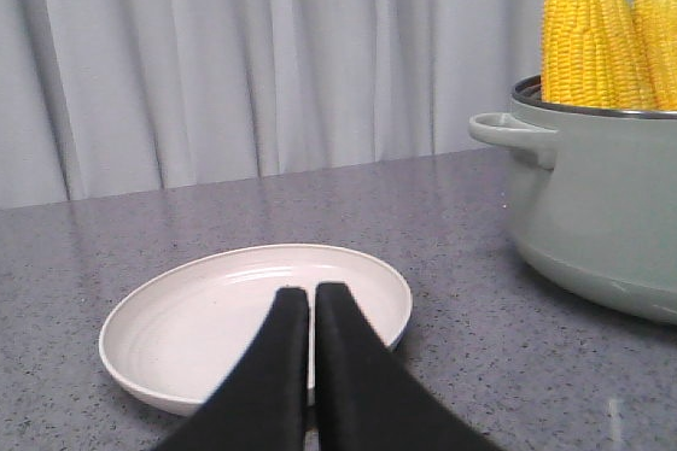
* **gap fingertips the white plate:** 29.7 centimeters
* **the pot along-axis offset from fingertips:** 21.2 centimeters
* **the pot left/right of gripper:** right
